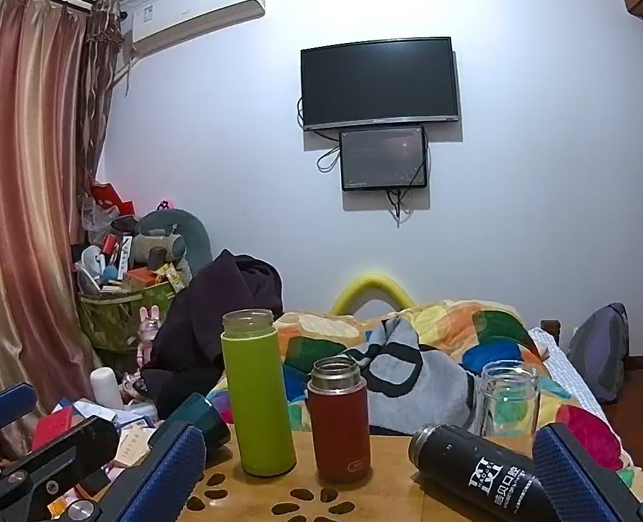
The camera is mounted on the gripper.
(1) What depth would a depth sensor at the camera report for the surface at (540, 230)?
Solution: 5.6 ft.
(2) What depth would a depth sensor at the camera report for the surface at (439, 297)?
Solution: 6.1 ft.
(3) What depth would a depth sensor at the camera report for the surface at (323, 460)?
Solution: 1.2 ft.
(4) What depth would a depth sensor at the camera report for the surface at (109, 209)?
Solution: 6.8 ft.
